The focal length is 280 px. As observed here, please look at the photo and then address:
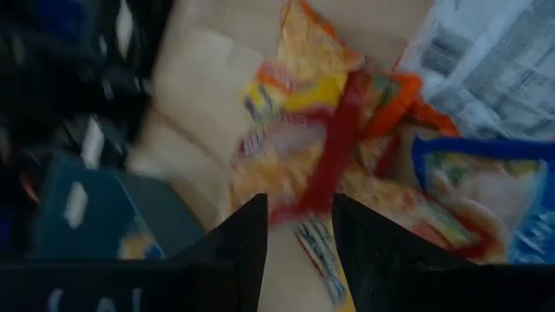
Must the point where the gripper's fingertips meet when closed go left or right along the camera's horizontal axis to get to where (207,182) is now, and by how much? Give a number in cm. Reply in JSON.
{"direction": "left", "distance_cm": 9.9}

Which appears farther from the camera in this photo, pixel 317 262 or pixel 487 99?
pixel 317 262

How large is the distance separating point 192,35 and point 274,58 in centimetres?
21.4

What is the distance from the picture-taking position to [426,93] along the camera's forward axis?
0.181 metres

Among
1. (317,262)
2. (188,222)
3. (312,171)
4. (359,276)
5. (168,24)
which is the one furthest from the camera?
(168,24)

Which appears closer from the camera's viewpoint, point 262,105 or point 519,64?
point 519,64

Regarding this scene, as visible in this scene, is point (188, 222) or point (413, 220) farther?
point (188, 222)

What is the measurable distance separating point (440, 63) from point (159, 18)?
40.3cm

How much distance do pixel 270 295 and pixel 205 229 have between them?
4.62 inches

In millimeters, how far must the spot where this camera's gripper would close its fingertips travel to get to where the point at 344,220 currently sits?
22

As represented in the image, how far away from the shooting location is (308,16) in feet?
0.727

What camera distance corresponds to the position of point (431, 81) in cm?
17.7

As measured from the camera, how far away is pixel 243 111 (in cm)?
31.6

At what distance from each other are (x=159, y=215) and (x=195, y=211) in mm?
52

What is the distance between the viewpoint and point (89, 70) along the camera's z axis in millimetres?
419

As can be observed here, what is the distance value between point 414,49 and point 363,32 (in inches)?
2.51

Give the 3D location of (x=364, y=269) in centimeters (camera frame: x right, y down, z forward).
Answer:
(2.3, 3.1, 7.7)

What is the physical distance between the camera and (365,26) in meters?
0.233

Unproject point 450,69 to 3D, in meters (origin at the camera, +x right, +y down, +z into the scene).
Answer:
(0.103, -0.053, 0.167)

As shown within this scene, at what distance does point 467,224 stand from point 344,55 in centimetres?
13.2

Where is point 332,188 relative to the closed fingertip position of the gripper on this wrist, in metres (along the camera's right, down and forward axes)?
(0.016, -0.004, 0.028)

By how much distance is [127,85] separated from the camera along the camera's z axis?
0.435 meters

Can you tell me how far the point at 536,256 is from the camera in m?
0.129

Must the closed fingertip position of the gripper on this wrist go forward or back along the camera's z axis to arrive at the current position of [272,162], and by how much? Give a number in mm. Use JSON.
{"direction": "forward", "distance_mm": 41}

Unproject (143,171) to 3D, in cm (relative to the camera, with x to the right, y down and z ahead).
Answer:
(-21.7, 2.0, 44.7)

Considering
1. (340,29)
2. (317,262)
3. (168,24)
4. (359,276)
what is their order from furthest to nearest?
1. (168,24)
2. (340,29)
3. (317,262)
4. (359,276)

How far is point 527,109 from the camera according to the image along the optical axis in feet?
0.481
